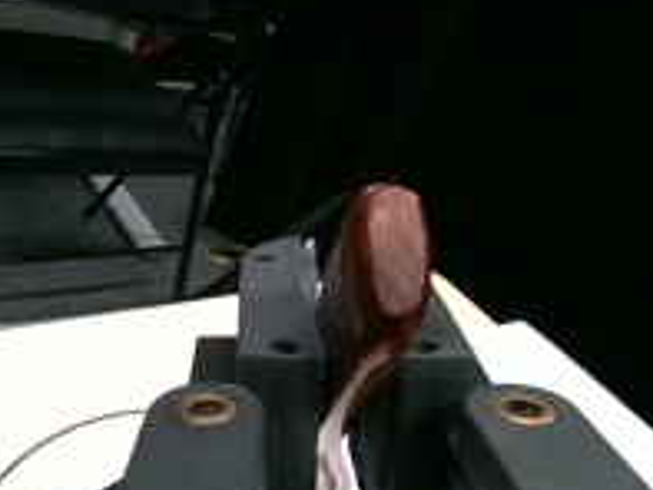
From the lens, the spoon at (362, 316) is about 0.08 m away.
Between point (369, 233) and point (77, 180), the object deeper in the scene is point (77, 180).
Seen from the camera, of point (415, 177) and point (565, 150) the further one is point (415, 177).
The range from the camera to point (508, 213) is 1.32 m.
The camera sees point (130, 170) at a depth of 1.10 m.
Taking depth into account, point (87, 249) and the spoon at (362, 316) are 1.46 m apart.
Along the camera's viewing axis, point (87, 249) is 1.45 m out.
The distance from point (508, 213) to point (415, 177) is 0.22 m.
